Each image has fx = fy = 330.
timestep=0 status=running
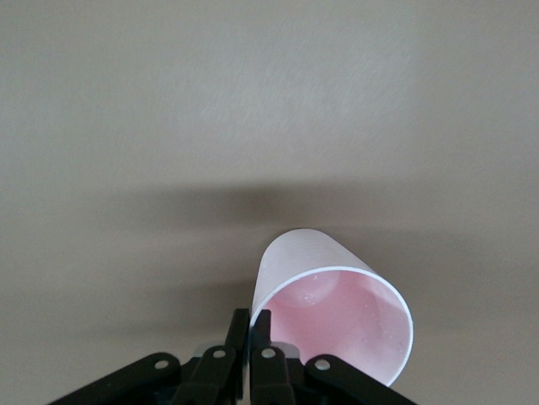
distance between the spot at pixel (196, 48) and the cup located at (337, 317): 19 cm
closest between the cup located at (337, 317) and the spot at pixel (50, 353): the cup located at (337, 317)
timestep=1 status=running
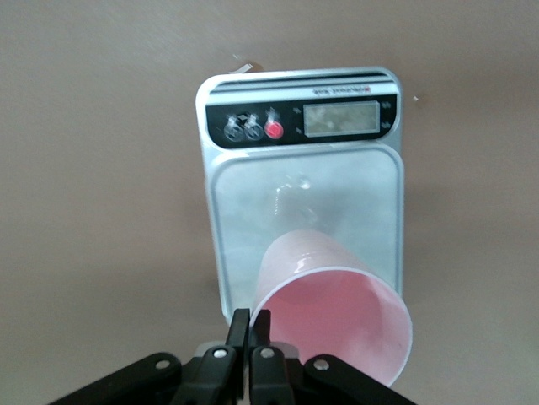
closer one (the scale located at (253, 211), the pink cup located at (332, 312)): the pink cup
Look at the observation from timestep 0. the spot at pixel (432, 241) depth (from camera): 23 cm
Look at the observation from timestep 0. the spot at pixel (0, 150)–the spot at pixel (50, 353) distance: 15 cm
